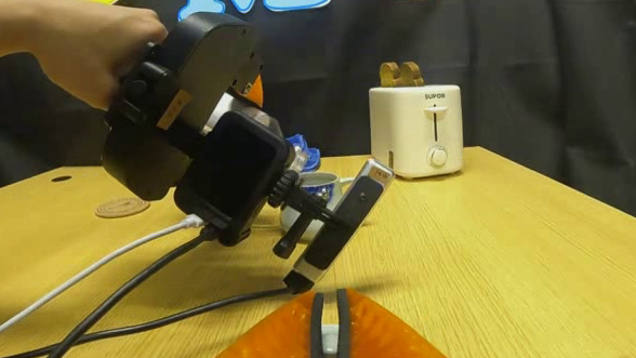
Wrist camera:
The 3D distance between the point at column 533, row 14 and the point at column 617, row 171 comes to 43.2 centimeters.
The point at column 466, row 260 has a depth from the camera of 28.8 centimeters.
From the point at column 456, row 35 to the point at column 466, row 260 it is 63.5 centimeters.
